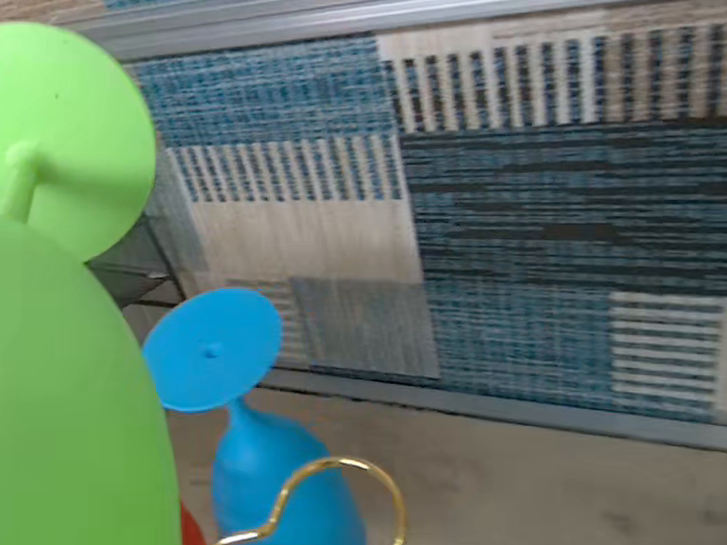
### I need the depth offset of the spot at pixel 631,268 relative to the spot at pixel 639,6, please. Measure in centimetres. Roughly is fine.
13 cm.

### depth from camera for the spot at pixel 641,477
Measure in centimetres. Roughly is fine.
63 cm.

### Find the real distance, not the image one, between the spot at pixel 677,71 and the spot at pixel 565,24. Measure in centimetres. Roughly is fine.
7 cm.

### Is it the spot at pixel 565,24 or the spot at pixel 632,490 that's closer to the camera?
The spot at pixel 565,24.

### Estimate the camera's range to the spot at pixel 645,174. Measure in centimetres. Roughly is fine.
55 cm.

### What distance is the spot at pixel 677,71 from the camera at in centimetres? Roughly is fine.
50 cm.

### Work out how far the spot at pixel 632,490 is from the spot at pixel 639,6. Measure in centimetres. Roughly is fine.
34 cm.

